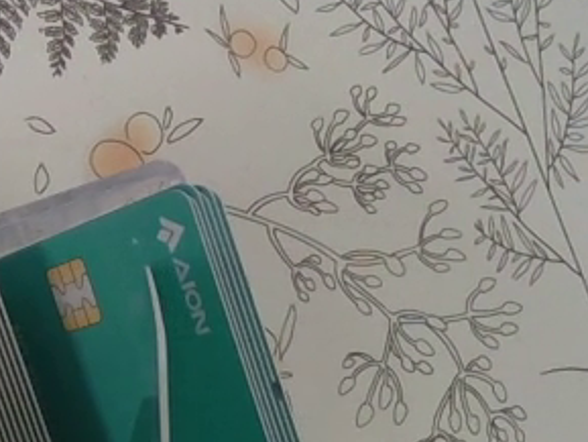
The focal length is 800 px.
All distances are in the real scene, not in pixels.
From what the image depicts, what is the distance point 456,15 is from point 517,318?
0.265 ft

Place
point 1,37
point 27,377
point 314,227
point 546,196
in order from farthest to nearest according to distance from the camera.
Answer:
point 546,196
point 314,227
point 1,37
point 27,377

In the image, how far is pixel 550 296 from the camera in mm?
223

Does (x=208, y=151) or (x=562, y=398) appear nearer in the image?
(x=208, y=151)

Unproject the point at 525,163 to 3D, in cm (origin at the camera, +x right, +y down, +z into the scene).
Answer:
(6.0, -1.4, 22.6)

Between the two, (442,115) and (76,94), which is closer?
(76,94)

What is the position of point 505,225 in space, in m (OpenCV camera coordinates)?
(0.054, 0.002, 0.221)

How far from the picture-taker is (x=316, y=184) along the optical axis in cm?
20.4

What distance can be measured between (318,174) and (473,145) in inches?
1.73

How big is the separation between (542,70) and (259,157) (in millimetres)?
84

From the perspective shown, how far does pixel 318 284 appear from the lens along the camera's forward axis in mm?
201

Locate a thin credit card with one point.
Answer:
[159,414]

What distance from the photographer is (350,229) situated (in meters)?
0.206

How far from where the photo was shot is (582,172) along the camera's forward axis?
23.2 centimetres

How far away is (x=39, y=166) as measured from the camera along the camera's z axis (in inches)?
7.12

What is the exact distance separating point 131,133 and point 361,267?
66 mm

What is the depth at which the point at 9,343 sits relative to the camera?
102 millimetres

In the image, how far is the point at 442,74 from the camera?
0.221m
